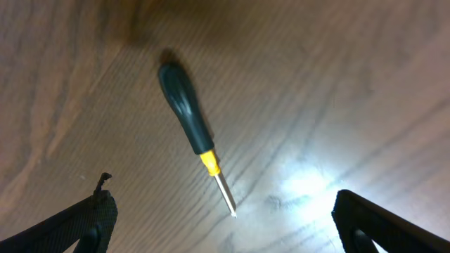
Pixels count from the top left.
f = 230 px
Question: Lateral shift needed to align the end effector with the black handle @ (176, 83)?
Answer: 3.6 cm to the left

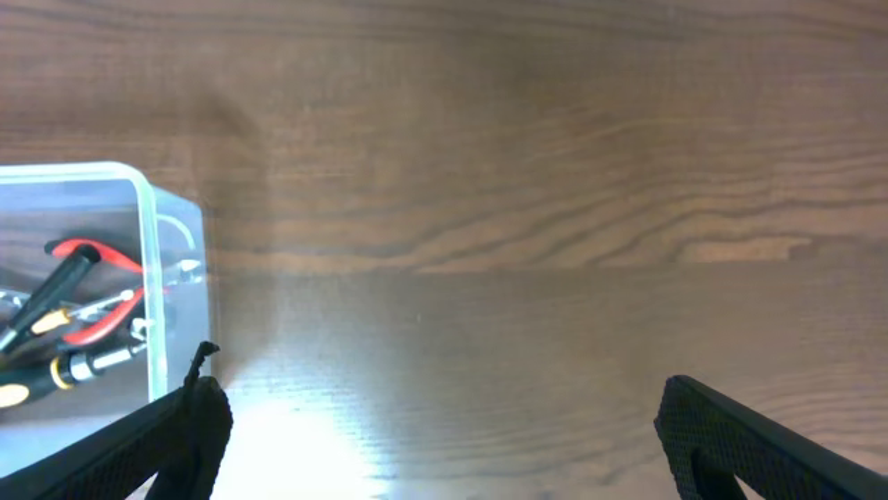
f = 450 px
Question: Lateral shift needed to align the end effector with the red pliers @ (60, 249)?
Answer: 28.8 cm to the left

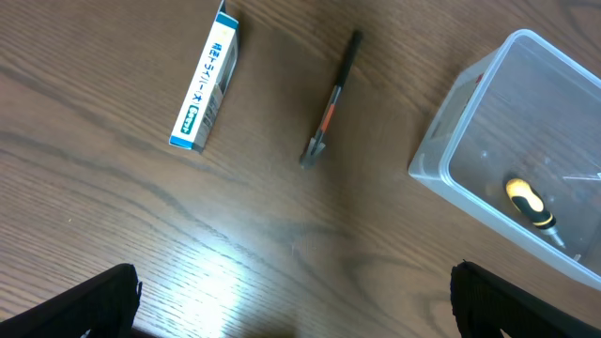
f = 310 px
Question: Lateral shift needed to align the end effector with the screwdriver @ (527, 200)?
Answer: 28.9 cm to the right

